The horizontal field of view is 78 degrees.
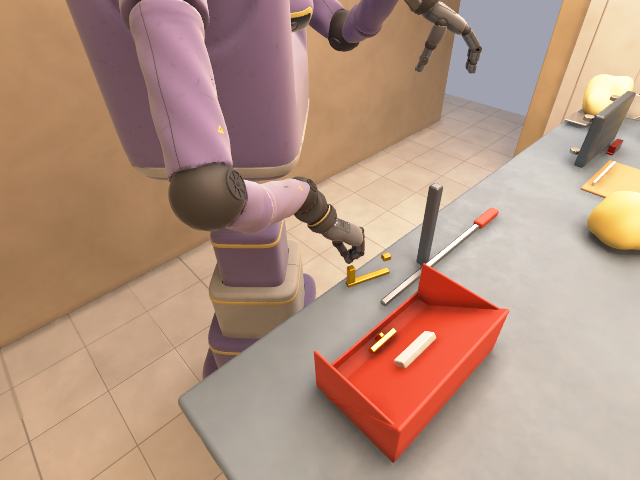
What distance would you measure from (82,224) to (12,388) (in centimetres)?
74.7

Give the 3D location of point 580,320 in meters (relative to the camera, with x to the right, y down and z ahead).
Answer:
(0.534, 0.165, 0.803)

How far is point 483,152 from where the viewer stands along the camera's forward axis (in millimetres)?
3083

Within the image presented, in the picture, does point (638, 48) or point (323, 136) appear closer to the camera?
point (638, 48)

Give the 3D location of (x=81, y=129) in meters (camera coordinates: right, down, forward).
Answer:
(-0.988, -0.458, 1.624)

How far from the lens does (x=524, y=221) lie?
3.461 feet

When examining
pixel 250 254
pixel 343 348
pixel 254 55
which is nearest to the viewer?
pixel 254 55

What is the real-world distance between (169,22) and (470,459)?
74.0 centimetres

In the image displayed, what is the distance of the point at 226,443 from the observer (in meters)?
0.641

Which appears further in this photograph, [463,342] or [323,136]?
[323,136]

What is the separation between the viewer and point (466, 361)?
62.7cm

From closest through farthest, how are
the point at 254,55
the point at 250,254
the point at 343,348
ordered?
the point at 254,55 → the point at 343,348 → the point at 250,254

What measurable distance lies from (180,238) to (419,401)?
6.266 ft

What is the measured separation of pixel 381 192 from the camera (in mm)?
2703

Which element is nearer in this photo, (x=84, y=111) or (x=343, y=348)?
(x=343, y=348)

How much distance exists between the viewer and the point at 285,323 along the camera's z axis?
82.2 cm

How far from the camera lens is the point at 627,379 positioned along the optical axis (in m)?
0.702

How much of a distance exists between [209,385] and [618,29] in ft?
7.886

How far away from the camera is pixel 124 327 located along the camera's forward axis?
1.891 meters

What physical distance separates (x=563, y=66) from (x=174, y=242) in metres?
2.384

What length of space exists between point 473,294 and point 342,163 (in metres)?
2.269

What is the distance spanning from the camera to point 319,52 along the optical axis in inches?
89.54

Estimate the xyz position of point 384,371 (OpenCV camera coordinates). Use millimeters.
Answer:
(112, 228, 678)
